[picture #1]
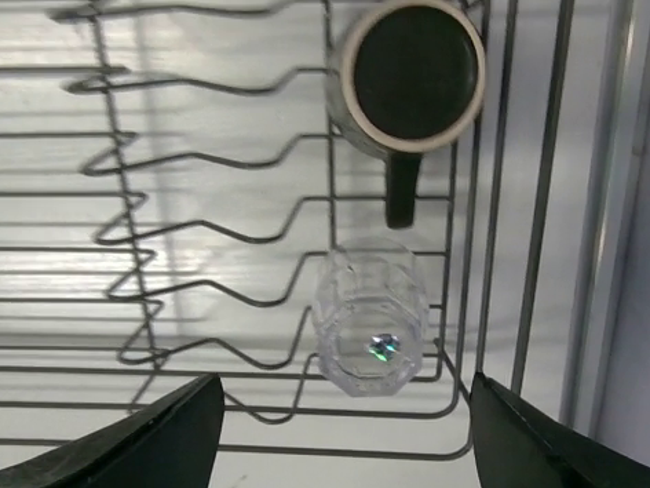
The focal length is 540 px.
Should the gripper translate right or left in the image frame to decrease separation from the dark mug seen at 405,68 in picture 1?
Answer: right
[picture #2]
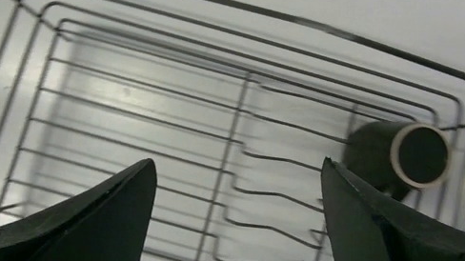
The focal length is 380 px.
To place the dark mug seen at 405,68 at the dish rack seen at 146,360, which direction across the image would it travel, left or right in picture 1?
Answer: left
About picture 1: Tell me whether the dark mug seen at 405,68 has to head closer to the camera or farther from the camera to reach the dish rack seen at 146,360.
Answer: farther
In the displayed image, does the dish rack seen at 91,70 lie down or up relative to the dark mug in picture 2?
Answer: up
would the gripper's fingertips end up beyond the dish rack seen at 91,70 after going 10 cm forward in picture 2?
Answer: No.
